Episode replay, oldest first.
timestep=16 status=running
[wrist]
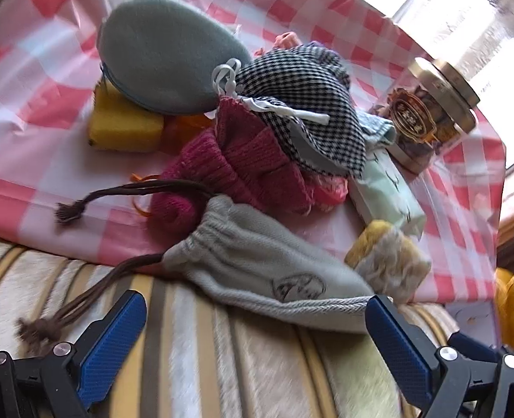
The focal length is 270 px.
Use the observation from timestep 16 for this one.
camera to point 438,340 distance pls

16.7 cm

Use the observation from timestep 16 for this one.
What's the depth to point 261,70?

15.5 cm

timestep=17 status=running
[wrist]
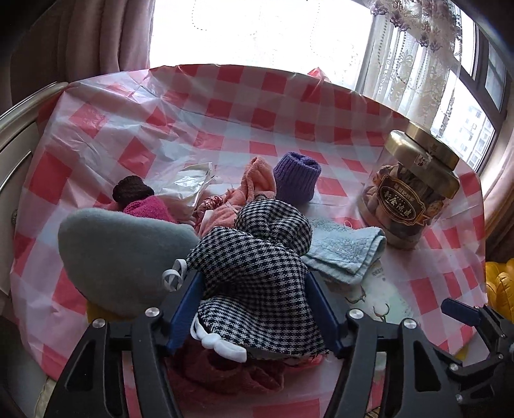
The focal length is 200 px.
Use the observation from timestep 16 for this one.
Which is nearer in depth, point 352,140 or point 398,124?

Point 352,140

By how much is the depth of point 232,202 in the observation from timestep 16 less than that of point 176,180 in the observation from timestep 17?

8.4 cm

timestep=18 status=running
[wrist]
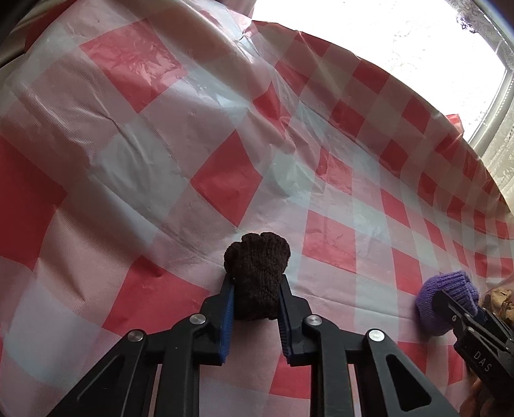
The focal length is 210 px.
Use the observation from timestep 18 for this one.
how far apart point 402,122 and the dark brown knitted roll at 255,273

36.3 cm

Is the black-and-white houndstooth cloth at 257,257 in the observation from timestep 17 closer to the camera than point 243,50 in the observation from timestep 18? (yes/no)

Yes

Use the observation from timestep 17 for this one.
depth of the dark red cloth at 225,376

8.2 cm

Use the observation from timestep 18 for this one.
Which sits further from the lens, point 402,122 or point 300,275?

Point 402,122

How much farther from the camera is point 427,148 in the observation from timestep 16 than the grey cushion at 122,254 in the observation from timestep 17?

21.1 cm

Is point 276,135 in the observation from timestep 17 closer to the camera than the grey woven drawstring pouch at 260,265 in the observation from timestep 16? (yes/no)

No

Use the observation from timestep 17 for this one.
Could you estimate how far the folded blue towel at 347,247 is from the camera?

15.9 cm

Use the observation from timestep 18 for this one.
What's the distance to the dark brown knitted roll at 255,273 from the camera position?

10.6 cm

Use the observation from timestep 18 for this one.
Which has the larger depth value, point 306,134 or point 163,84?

Point 306,134

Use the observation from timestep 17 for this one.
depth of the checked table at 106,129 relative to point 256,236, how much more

9.2 cm

